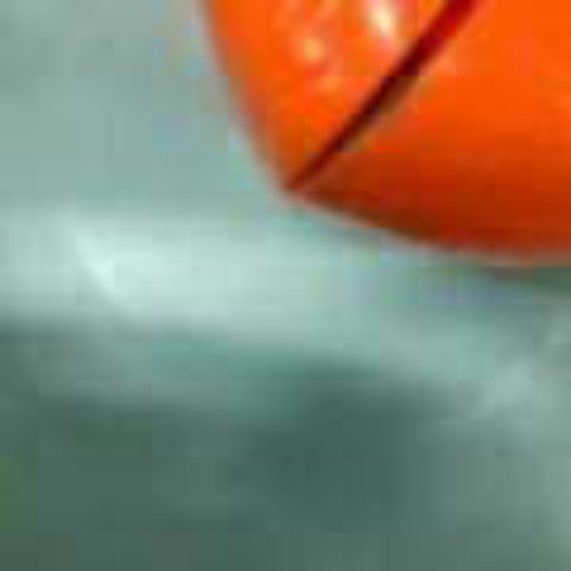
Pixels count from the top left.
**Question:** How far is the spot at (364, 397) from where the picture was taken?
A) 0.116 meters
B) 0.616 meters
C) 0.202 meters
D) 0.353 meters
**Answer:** A

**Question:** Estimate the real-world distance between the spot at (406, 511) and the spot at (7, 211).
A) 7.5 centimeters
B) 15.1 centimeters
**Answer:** A

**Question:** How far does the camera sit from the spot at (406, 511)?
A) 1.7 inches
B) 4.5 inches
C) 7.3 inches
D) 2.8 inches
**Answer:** B

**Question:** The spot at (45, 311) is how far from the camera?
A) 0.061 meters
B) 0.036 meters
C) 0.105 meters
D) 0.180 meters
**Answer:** C

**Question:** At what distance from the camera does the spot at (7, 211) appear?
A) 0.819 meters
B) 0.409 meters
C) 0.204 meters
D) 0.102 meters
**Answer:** D

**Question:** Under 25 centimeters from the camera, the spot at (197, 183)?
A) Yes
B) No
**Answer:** A

